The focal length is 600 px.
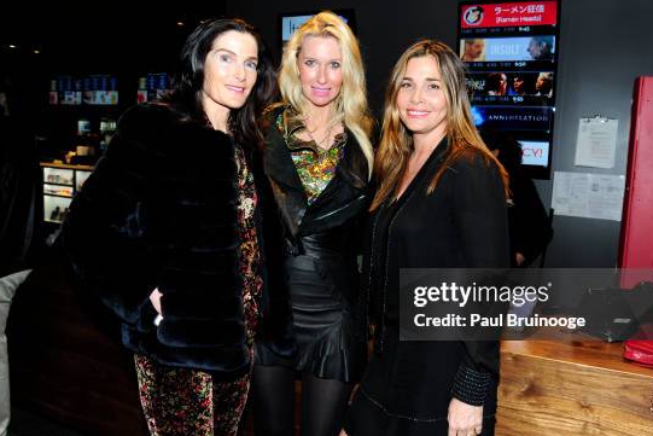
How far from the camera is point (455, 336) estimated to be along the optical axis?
171cm

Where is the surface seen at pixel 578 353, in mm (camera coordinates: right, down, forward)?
(917, 491, 2176)

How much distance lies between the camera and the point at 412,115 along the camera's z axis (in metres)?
1.85

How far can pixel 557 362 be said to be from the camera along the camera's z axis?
2.13 meters

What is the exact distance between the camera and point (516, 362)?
2209 millimetres

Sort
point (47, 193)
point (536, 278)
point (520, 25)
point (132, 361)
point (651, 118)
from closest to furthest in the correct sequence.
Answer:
1. point (132, 361)
2. point (651, 118)
3. point (536, 278)
4. point (520, 25)
5. point (47, 193)

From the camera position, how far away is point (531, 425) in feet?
7.23

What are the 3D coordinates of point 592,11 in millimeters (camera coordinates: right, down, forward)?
(2246, -1746, 5085)

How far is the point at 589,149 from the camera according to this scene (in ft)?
17.1

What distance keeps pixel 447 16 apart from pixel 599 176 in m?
2.05

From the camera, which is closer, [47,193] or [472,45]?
[472,45]

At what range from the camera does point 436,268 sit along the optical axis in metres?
1.69

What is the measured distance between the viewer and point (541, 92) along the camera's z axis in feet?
17.5

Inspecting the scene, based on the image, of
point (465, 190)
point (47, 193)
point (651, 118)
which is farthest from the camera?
point (47, 193)

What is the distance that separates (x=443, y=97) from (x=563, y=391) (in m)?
1.14

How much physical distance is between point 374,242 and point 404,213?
162 millimetres

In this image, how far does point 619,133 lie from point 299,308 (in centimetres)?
415

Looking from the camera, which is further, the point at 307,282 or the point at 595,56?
the point at 595,56

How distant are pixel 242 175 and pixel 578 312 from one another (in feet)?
4.66

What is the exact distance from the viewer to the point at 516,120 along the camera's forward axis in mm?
5449

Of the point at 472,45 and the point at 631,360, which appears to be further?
the point at 472,45

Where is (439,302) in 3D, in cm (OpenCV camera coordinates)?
(33, 25, 174)

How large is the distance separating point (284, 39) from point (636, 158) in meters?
4.03
